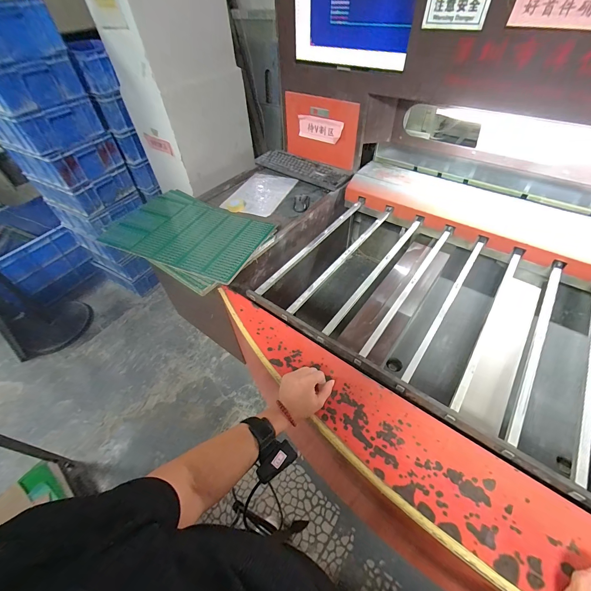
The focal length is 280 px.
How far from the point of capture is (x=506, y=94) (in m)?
0.752

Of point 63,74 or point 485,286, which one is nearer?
point 485,286

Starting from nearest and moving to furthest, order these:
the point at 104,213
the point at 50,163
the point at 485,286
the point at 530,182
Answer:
the point at 485,286 → the point at 530,182 → the point at 50,163 → the point at 104,213

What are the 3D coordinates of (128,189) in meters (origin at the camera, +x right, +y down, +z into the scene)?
(-1.012, -0.643, 1.721)

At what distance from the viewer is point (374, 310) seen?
787mm

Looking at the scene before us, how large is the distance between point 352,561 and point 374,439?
895 mm

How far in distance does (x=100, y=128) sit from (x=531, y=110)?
1793 mm

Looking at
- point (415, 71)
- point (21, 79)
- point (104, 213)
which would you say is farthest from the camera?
point (104, 213)

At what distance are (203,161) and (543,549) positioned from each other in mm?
1842

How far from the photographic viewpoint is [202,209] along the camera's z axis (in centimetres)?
103.1

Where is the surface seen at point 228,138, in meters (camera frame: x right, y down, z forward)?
(-0.381, -0.897, 1.625)

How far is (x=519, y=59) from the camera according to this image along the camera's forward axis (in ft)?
2.283

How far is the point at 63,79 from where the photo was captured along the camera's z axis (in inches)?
49.84

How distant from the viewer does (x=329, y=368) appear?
0.613m

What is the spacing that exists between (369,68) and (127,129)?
133.2 cm

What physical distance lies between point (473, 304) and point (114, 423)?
1.644 meters

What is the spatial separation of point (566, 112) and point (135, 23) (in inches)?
57.00

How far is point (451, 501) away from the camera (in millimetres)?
452

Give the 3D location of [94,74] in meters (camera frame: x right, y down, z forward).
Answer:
(-0.947, -1.043, 1.341)

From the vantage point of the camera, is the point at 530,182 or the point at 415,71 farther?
the point at 530,182

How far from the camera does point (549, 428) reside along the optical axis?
0.640 meters

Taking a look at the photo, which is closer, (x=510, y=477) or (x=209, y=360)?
(x=510, y=477)

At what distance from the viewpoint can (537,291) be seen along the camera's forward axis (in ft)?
2.616
